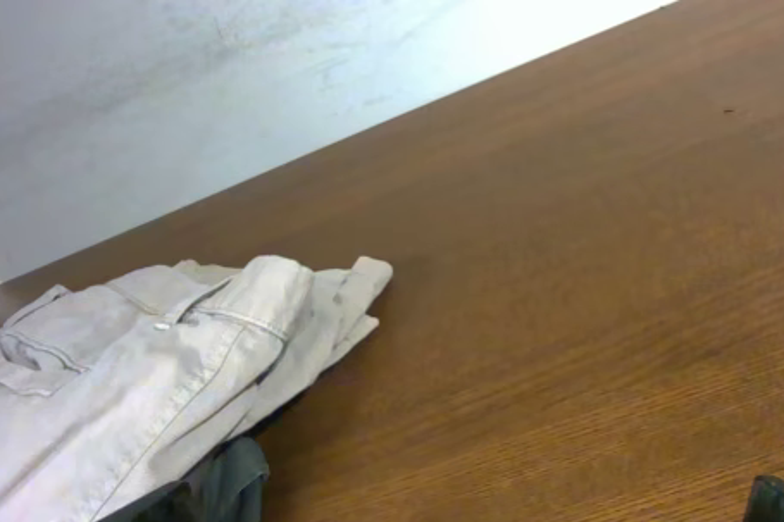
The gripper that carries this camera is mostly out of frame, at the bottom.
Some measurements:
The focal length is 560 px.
<question>Advance the TCP 30 centimetres along its approach direction: would it remain short of the gray garment near <233, 500>? Yes or no?</question>
<answer>no</answer>
<question>Is the beige shorts near <114, 397> within a radius of 42 centimetres around the gripper fingertips? Yes or no?</question>
<answer>yes</answer>
<question>What lateral offset do the fingertips have to make up to be aligned with the gray garment near <233, 500>?</question>
<answer>11.6 centimetres to the left</answer>
